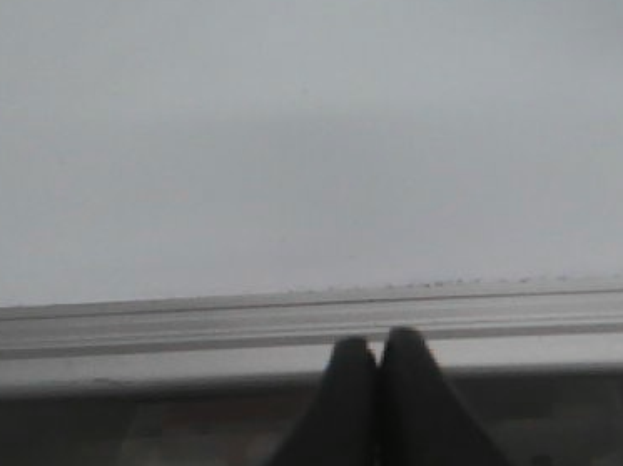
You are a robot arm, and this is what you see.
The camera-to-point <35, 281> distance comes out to 20.4 cm.
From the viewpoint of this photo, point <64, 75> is 20.7 cm away.
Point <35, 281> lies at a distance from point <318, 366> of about 7.1 cm.
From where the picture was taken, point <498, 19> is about 19.7 cm away.
